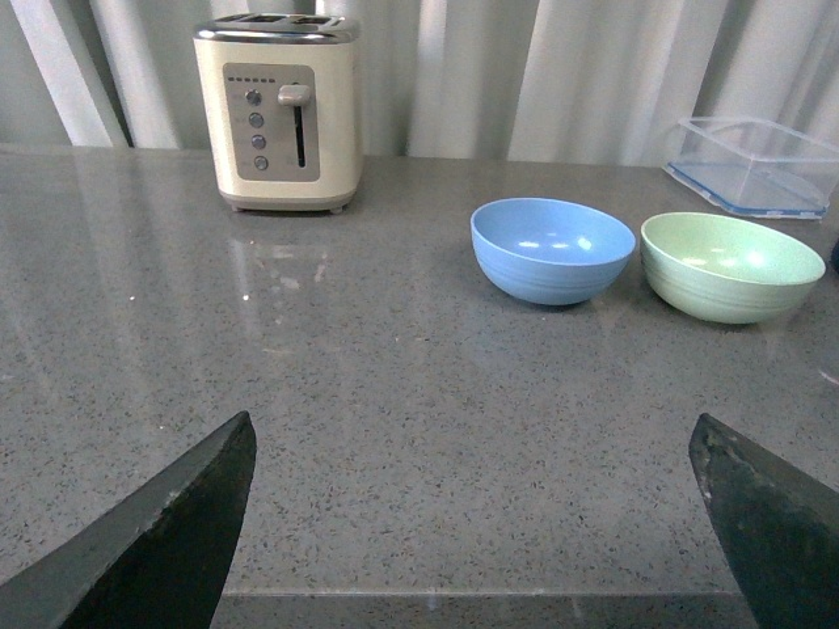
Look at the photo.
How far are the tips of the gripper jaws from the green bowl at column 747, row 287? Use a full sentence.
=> From the fingertips, the distance to the green bowl at column 747, row 287 comes to 356 mm.
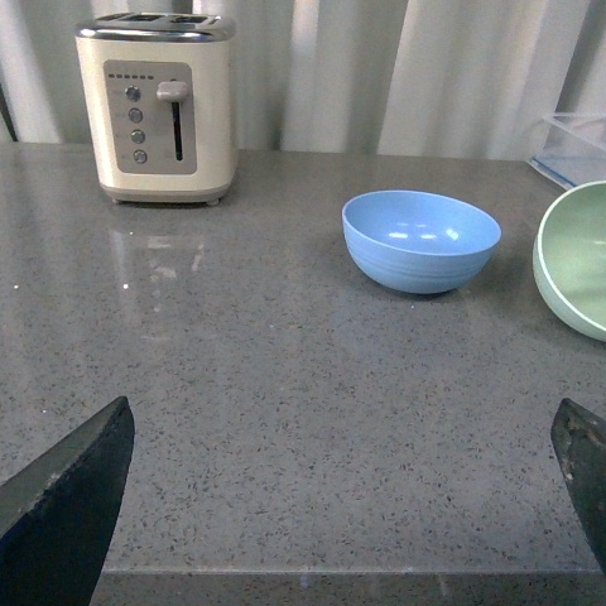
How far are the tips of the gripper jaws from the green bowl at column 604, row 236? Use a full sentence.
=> From the fingertips, the distance to the green bowl at column 604, row 236 comes to 447 mm.
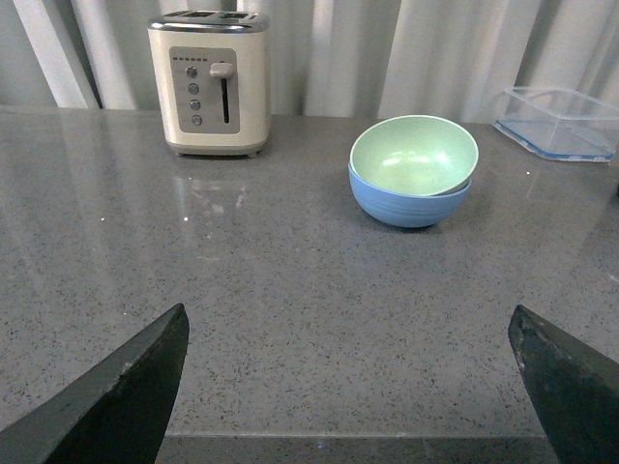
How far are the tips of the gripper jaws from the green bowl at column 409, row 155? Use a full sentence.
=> From the fingertips, the distance to the green bowl at column 409, row 155 comes to 393 mm.
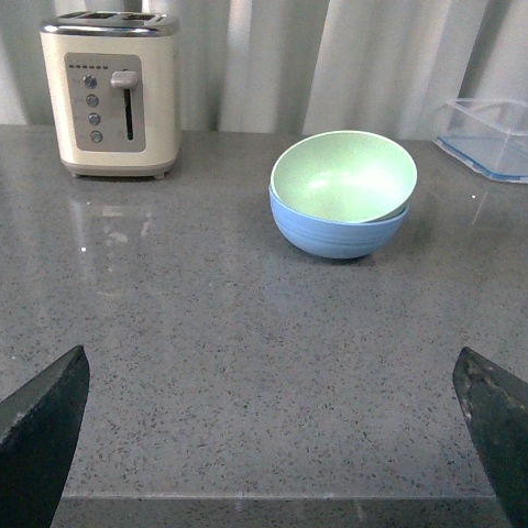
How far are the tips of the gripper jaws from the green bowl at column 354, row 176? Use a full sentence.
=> From the fingertips, the distance to the green bowl at column 354, row 176 comes to 392 mm.
